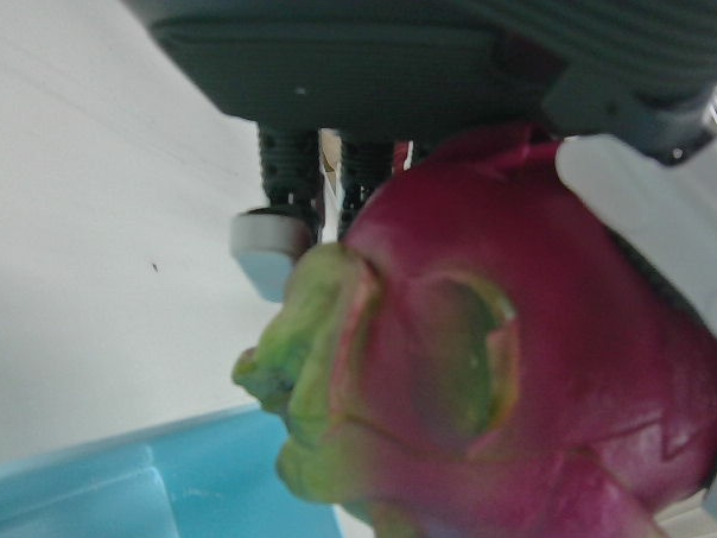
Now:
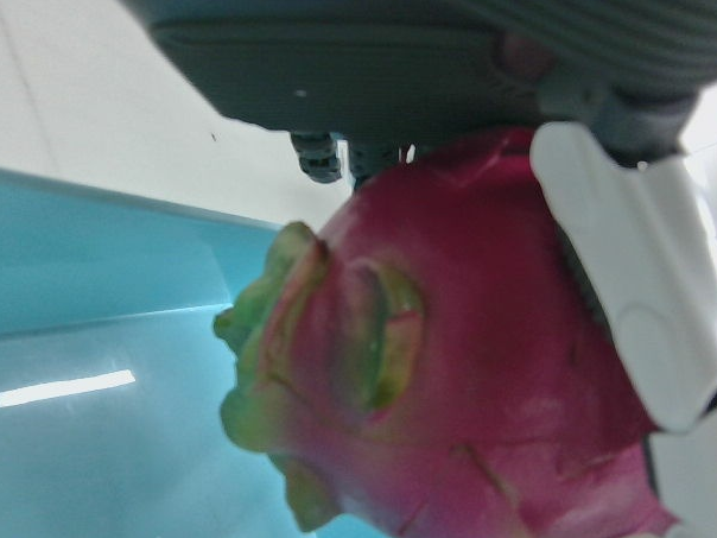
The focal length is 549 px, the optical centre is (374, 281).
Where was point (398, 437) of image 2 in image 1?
moved
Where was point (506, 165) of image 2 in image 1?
moved
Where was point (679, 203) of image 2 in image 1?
moved
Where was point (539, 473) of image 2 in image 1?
moved
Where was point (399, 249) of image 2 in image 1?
moved
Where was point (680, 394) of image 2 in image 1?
out of view
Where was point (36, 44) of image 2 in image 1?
out of view
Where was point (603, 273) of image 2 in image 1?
moved
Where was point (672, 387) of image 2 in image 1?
out of view
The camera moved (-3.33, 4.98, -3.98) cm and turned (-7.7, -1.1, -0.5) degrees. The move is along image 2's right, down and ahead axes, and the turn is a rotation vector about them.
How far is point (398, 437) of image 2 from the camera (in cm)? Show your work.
Same point in image 1: it moved, so can't triangulate
Depth by eye ≈ 8.7 cm
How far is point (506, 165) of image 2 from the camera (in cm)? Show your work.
Same point in image 1: it moved, so can't triangulate
Depth by eye ≈ 9.2 cm
